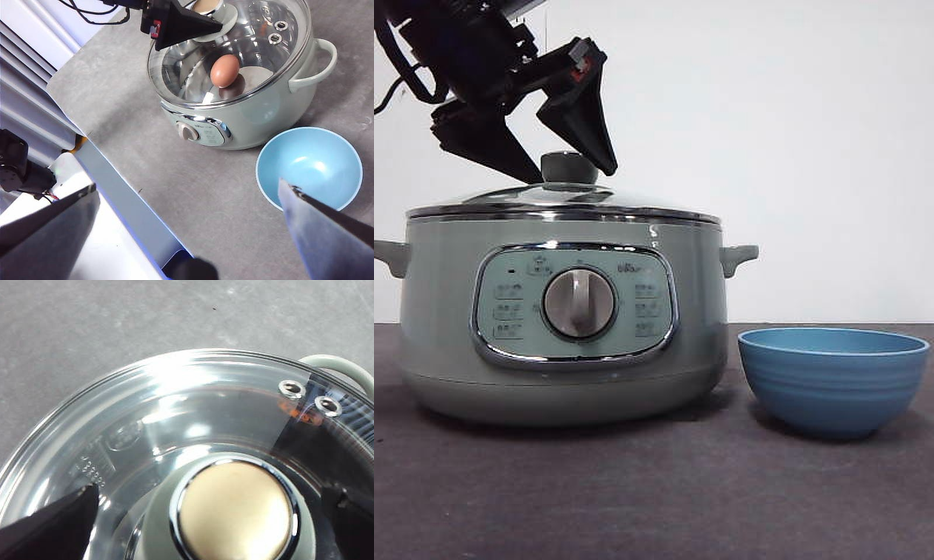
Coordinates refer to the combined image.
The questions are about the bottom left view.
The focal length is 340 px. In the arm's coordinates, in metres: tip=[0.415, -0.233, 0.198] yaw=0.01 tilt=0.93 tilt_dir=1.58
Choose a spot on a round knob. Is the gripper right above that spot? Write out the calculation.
Round knob: pixel (235, 521)
Spot straight below the gripper: (211, 491)
Gap right in the picture ≈ 0.009 m
Gap up in the picture ≈ -0.015 m
Picture right, in the arm's axes = (cos(yaw), sin(yaw)) = (cos(0.01), sin(0.01)) = (1.000, 0.010)
Picture up, in the arm's axes = (-sin(yaw), cos(yaw)) = (-0.010, 1.000)
Move = gap right × picture right + gap up × picture up = 0.009 × (1.000, 0.010) + (-0.015) × (-0.010, 1.000) = (0.009, -0.015) m
Target = tip + move = (0.415, -0.233) + (0.009, -0.015) = (0.424, -0.248) m
Distance to move = √(0.009² + (-0.015)²) = 0.017 m
Lined up (within 0.02 m)? 0.017 < 0.02, so yes
